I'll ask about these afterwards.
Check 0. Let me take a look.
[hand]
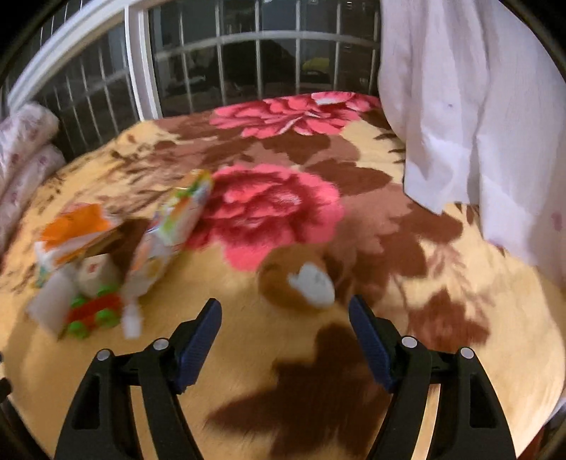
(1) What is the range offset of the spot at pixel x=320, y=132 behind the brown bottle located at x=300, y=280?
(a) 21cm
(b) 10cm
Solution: a
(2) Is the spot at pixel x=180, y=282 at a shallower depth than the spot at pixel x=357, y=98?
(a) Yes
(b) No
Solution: a
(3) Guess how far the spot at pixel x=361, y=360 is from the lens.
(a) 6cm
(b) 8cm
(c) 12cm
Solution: c
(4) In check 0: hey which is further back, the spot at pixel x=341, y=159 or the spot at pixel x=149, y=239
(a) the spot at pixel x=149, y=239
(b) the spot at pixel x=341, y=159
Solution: b
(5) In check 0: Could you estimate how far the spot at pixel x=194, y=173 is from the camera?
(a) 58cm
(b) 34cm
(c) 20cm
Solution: c
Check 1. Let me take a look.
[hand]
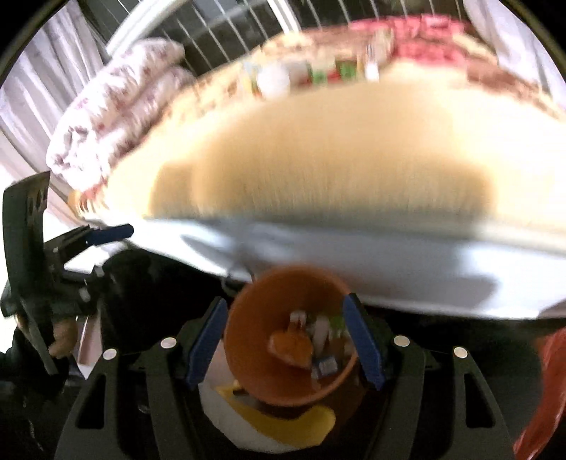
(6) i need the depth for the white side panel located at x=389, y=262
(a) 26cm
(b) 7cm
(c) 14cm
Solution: a
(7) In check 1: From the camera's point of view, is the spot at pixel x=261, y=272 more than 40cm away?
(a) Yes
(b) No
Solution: a
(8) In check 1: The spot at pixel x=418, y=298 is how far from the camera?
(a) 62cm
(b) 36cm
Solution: b
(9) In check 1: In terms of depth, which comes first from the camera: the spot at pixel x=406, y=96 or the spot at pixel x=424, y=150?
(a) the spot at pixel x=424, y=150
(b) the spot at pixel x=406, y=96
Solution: a
